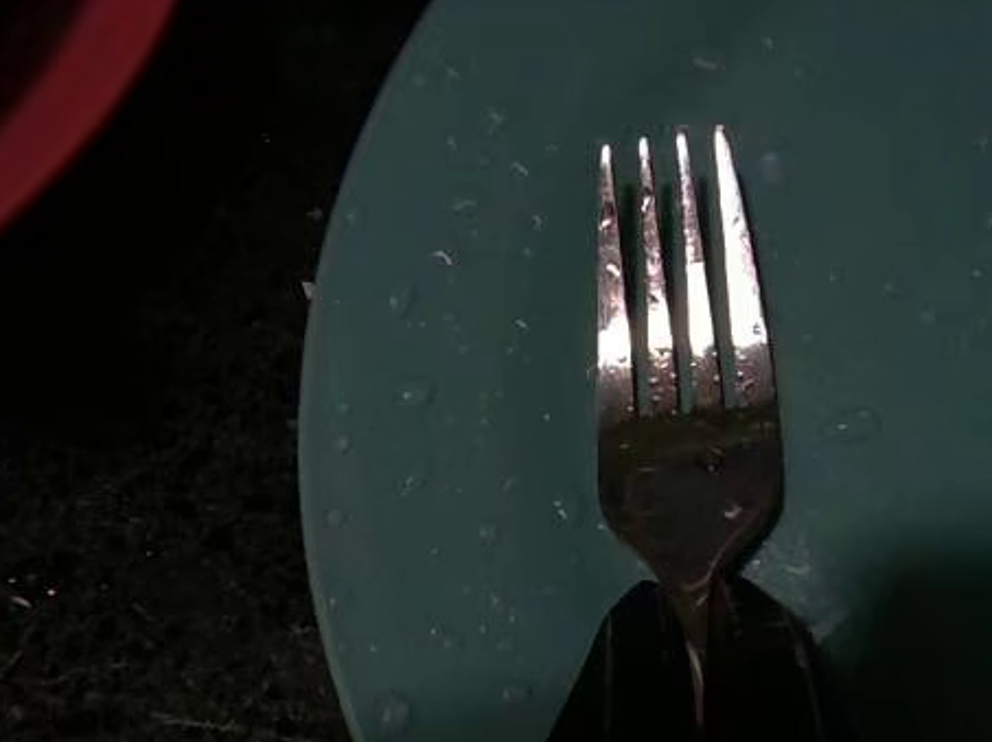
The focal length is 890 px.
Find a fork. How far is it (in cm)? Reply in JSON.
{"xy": [686, 390], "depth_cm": 11.1}
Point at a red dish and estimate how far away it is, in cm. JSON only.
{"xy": [77, 44], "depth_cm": 12.7}
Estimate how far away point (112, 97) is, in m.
0.13
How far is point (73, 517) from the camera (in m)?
0.13
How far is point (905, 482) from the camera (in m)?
0.11
